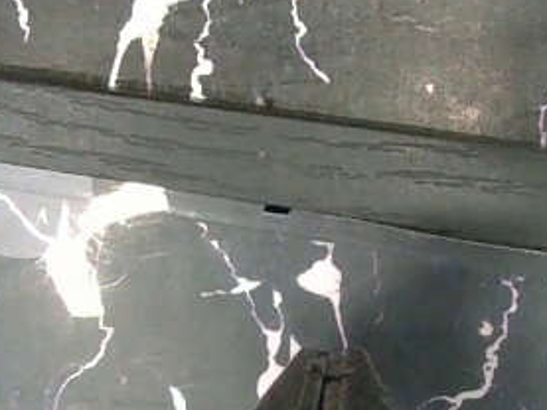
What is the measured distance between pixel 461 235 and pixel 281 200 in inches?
1.21

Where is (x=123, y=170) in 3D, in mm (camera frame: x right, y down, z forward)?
(-26, -6, 155)

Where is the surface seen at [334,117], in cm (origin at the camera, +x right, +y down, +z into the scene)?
(1.1, -1.5, 15.1)

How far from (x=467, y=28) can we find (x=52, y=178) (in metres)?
0.082

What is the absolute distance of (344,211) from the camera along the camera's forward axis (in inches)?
5.61

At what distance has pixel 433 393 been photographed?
0.150 metres

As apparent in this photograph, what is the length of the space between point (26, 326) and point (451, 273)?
86 mm

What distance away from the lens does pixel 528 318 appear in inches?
5.63

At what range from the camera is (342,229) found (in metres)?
0.152

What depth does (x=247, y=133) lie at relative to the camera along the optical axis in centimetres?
14.5

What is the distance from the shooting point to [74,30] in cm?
16.5

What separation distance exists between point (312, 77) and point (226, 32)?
0.018 meters

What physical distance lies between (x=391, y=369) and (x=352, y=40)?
5.8cm

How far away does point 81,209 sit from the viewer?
168 mm

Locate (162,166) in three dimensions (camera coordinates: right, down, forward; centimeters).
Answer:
(-1.8, -0.6, 15.2)

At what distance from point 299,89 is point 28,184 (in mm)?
57

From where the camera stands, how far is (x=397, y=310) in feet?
0.494

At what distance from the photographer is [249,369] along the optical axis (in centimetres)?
16.1
